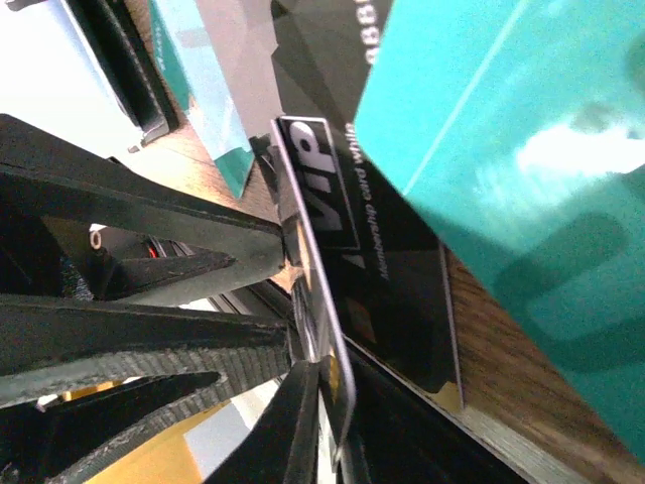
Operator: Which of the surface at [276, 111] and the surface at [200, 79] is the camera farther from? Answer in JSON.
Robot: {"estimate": "surface at [200, 79]"}
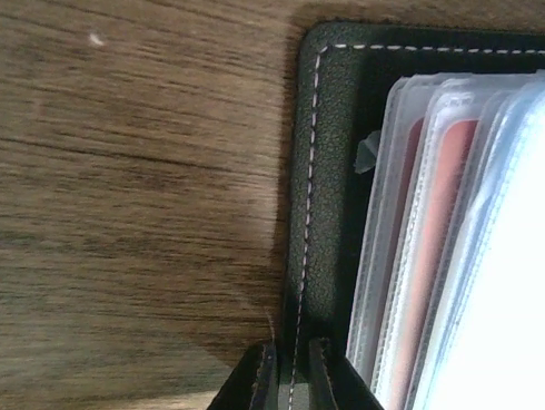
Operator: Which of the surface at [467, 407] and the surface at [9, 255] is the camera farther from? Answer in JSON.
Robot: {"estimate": "surface at [467, 407]"}
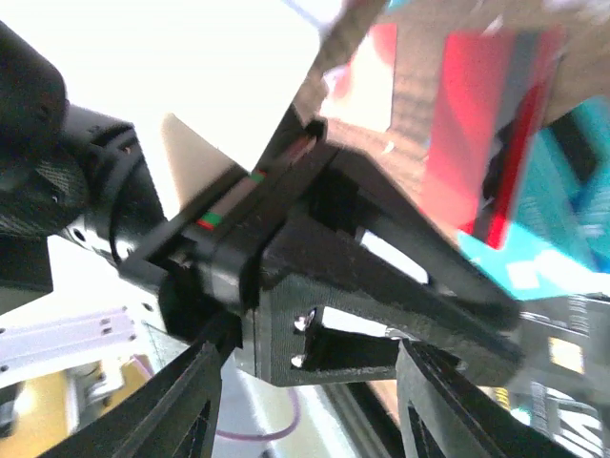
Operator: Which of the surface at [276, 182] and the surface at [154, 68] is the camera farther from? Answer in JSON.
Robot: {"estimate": "surface at [276, 182]"}
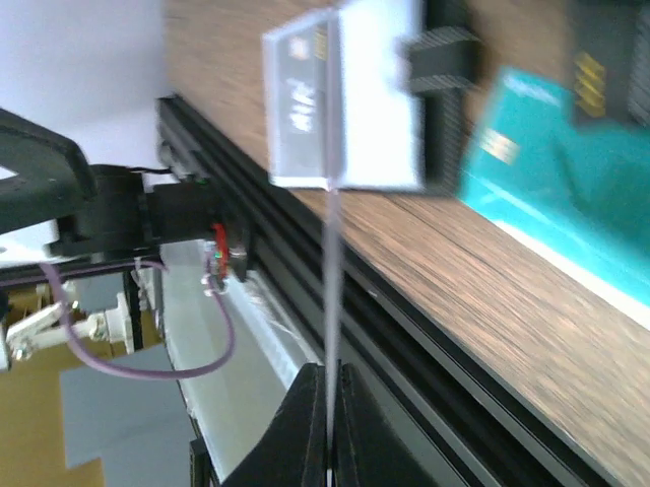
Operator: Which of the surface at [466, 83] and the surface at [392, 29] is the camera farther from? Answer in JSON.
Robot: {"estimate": "surface at [392, 29]"}
